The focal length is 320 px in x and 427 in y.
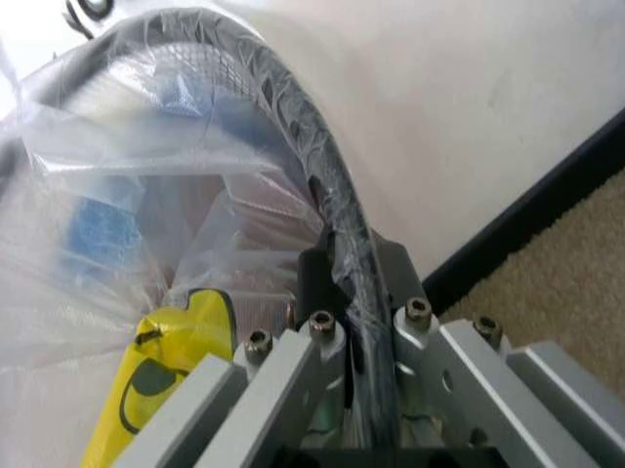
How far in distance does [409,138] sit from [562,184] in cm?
19.2

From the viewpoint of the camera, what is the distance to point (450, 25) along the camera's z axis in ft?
1.03

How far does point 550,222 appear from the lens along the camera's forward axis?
0.38 meters

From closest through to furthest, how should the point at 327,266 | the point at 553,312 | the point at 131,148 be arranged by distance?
the point at 327,266, the point at 131,148, the point at 553,312

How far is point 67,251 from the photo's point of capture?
0.18 meters

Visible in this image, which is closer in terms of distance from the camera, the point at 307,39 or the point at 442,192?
the point at 307,39

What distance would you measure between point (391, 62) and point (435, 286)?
219 millimetres

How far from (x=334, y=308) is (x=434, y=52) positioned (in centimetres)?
30.0

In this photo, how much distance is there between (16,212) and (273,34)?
235mm

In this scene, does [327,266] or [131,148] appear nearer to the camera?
[327,266]

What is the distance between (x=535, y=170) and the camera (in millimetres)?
372

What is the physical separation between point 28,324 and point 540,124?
472 mm

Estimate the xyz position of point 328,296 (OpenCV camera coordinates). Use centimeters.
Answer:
(0.6, 1.4, 10.1)

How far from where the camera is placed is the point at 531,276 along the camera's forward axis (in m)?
0.37

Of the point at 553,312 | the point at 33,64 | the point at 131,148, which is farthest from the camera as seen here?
the point at 553,312

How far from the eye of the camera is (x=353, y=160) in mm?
359

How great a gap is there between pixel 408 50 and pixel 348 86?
0.07 meters

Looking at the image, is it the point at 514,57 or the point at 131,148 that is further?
the point at 514,57

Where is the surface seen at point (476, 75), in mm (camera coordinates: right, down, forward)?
(176, -127, 332)

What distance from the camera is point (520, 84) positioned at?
337 millimetres

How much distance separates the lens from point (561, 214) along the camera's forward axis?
14.96 inches

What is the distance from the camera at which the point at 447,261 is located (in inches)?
16.08

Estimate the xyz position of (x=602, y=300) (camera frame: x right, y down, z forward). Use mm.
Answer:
(296, 49, 316)
